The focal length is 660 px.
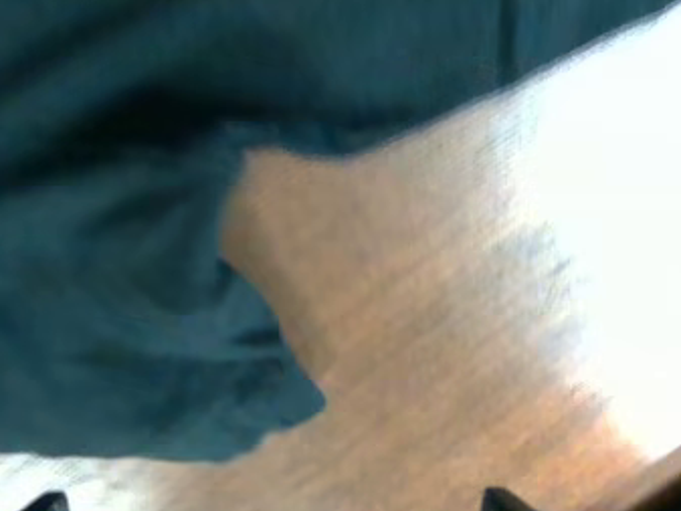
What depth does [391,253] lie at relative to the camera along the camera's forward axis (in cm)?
18.7

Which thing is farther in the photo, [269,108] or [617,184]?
[617,184]

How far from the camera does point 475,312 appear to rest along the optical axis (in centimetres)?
20.4

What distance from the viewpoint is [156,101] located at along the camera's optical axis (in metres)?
0.153

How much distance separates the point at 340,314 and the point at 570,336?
8.0cm

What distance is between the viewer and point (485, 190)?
0.189m

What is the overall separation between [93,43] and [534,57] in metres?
0.110

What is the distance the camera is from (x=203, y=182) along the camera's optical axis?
16.2 cm

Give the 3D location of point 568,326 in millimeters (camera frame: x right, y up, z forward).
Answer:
(73, -23, 216)

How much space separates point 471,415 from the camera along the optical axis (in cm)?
22.0

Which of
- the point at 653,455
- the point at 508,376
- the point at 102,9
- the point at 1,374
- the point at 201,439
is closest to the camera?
the point at 102,9

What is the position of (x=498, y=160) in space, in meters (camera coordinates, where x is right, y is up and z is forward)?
(0.043, 0.026, 0.186)

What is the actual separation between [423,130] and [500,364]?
8.3cm

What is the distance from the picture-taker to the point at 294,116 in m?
0.163

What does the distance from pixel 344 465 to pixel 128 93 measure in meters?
0.133

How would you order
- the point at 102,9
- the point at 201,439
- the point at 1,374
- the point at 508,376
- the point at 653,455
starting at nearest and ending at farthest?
the point at 102,9, the point at 1,374, the point at 201,439, the point at 508,376, the point at 653,455

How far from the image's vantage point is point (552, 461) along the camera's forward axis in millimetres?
239

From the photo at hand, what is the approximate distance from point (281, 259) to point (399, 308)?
0.131 ft

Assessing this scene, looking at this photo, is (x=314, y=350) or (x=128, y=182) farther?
(x=314, y=350)

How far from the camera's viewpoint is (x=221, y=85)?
0.511 feet

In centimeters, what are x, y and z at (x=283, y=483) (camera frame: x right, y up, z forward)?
(-1.9, -7.4, 20.9)

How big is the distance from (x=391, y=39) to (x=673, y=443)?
18.9 cm
